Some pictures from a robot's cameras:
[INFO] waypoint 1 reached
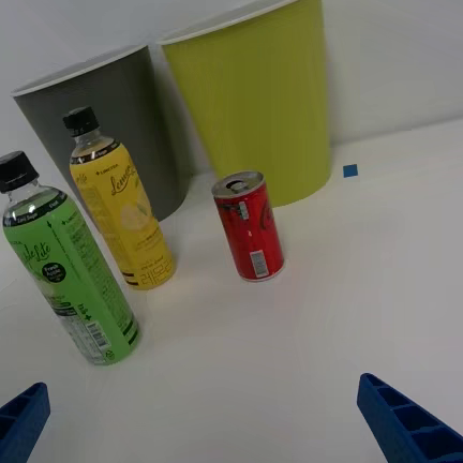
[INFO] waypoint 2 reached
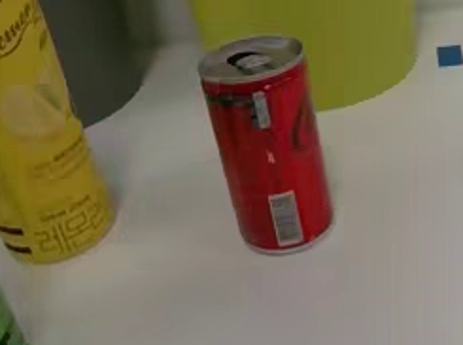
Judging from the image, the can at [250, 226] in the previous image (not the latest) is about 4.5 inches long.
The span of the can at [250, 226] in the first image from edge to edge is 2.0 inches.
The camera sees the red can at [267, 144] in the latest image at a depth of 14.0 inches.
